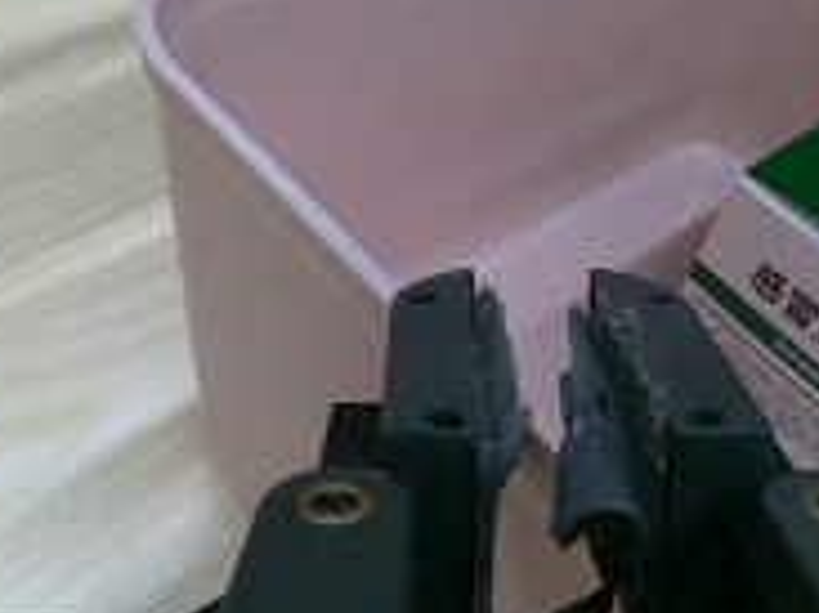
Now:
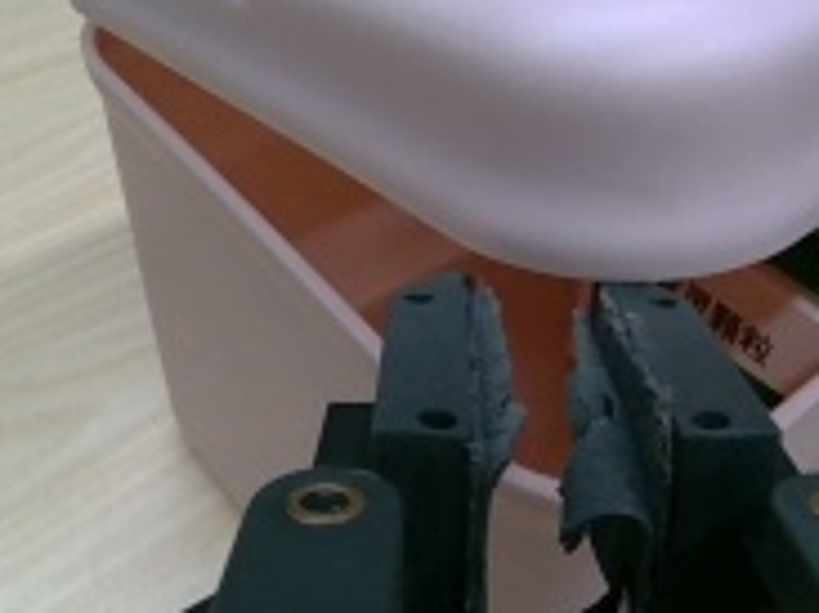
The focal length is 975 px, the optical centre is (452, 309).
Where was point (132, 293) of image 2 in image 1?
[145, 262]
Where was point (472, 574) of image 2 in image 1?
on the gripper
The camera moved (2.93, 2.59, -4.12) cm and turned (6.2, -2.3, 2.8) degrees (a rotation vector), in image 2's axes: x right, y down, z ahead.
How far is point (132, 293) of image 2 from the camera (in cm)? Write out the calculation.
Match in image 1: (145, 262)
Lens distortion: small
With the camera's turn undone = (145, 262) rotated by (-6.2, 2.3, -2.8) degrees = (188, 381)
Shift in y = 381 - 293 = 88 px
Pixels from centre = 381 - 309 = 72 px
Depth = (focal length * move down - pixels from centre * move ahead) / shift = (975 * 2.59 - 72 * (-4.12)) / 88 = (2525.25 - (-296.64)) / 88 = 2821.89 / 88 = 32.1 cm
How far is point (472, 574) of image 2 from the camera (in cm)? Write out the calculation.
Match in image 1: it moves with the camera, so can't triangulate
Depth by eye ≈ 7.9 cm
